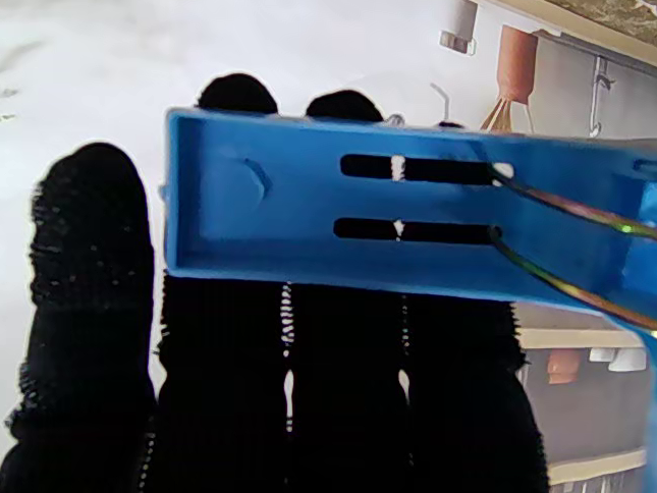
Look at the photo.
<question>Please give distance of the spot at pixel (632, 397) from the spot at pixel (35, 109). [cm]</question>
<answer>~86.6 cm</answer>
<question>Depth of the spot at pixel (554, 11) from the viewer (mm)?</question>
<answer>~663 mm</answer>
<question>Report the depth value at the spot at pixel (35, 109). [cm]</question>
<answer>~51.2 cm</answer>
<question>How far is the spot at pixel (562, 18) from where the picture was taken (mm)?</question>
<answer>~680 mm</answer>
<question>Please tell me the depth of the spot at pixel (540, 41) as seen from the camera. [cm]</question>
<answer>~77.3 cm</answer>
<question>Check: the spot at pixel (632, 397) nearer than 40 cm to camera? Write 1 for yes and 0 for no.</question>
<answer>0</answer>
